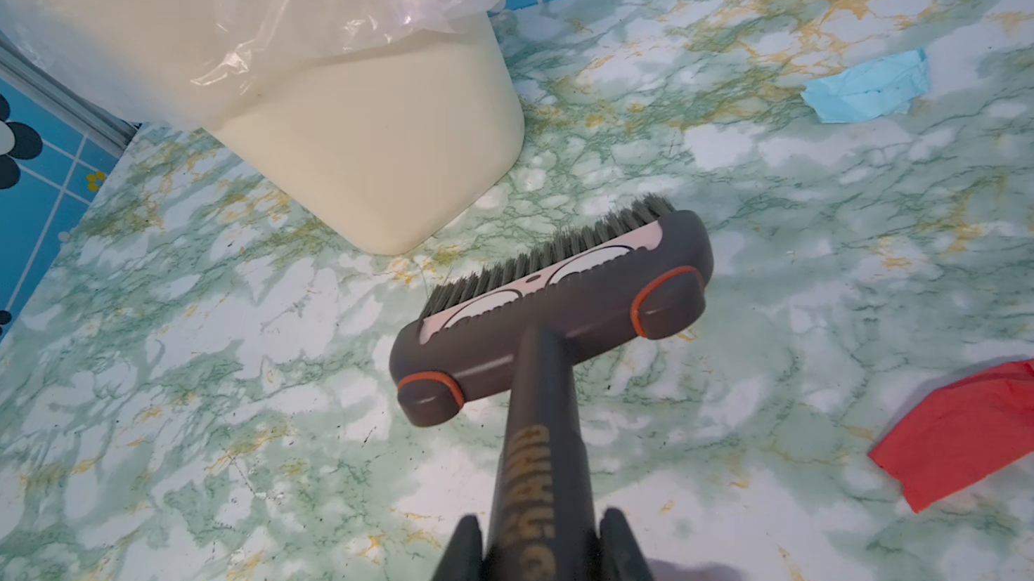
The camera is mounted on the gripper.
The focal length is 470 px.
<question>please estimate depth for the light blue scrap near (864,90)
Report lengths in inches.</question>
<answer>It's roughly 12.0 in from the lens.</answer>
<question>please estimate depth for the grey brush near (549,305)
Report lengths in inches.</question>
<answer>It's roughly 6.1 in from the lens.</answer>
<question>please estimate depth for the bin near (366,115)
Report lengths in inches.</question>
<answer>It's roughly 11.3 in from the lens.</answer>
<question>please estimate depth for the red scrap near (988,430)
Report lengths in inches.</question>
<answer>It's roughly 8.3 in from the lens.</answer>
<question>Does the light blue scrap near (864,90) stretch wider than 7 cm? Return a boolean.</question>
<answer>false</answer>
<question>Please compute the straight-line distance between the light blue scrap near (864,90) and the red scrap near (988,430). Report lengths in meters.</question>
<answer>Best guess: 0.200 m.</answer>
